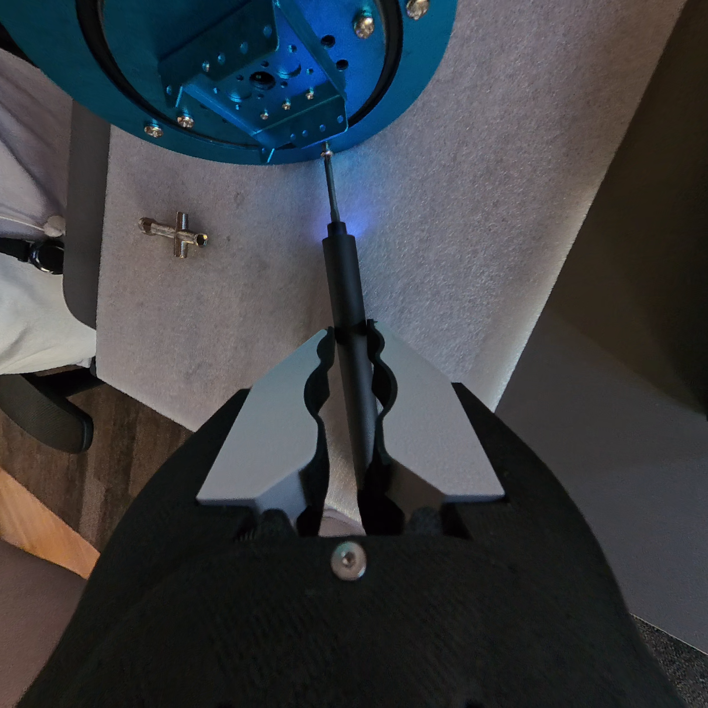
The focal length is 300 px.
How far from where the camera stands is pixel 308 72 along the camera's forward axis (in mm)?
97

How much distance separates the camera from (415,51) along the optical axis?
95 mm

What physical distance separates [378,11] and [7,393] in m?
0.705

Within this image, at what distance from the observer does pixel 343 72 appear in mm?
100

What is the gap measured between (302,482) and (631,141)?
0.171 m

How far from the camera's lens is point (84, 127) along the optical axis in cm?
20.4

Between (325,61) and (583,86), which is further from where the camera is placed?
(583,86)

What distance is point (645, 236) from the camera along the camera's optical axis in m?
0.119

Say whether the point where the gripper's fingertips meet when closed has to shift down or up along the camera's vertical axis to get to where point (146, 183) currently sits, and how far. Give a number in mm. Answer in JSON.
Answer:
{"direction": "up", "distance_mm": 97}

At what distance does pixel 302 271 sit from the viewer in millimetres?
166

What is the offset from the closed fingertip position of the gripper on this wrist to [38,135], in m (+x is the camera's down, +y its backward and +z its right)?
(-0.176, -0.104, -0.272)

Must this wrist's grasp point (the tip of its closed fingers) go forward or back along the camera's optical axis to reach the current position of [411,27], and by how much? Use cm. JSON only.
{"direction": "back", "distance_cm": 6.7}

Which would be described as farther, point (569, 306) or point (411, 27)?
point (569, 306)

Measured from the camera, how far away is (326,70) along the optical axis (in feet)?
0.302

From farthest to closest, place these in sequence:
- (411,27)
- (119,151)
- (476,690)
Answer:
1. (119,151)
2. (411,27)
3. (476,690)

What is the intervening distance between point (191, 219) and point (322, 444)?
0.585 ft

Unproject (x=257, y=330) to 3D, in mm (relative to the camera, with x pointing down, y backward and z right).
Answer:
(-14, -182, -59)

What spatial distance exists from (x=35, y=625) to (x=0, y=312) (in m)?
0.253

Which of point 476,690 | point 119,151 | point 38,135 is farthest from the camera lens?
point 38,135

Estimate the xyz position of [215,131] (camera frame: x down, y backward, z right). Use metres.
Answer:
(-0.089, -0.119, -0.056)

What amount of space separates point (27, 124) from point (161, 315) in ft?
0.752

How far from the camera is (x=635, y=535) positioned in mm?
136

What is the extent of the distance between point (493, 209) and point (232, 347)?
0.534 ft

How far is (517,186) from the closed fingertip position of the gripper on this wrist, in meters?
0.096

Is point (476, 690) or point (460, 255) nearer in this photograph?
point (476, 690)

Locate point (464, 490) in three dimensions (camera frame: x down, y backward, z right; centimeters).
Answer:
(3.0, -6.5, 2.4)

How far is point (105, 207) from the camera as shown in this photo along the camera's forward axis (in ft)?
0.676
